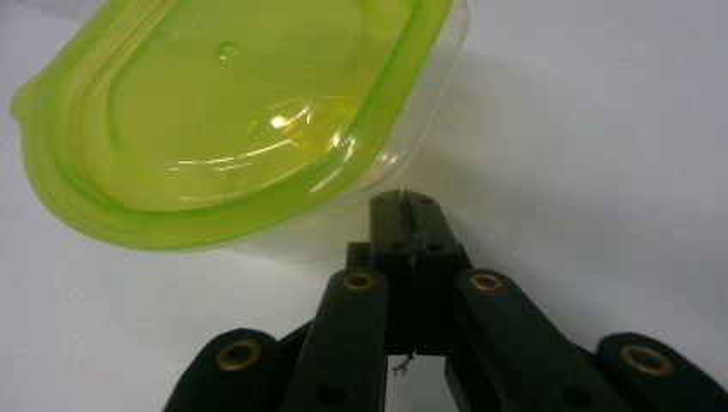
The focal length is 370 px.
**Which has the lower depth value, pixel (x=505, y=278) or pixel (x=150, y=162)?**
pixel (x=505, y=278)

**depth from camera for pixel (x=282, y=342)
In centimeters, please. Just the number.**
6

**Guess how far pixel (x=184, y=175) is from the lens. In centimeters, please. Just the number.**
14

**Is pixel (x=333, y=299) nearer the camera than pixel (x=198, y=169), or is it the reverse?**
pixel (x=333, y=299)

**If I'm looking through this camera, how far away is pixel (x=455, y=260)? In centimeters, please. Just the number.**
7

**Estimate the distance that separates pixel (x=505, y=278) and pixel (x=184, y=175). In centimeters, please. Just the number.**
12

